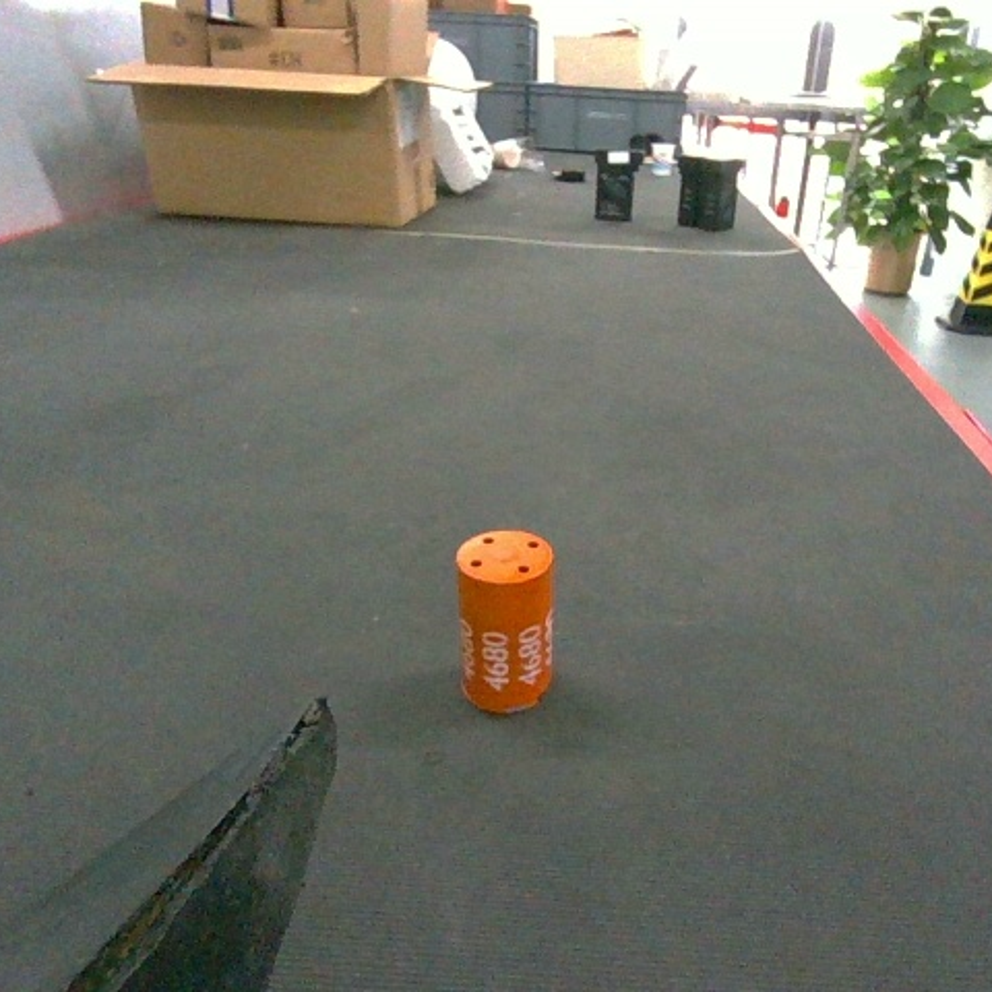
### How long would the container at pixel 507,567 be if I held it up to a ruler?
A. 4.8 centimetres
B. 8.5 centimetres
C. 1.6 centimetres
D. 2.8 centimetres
B

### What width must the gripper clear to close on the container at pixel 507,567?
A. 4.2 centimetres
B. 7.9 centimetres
A

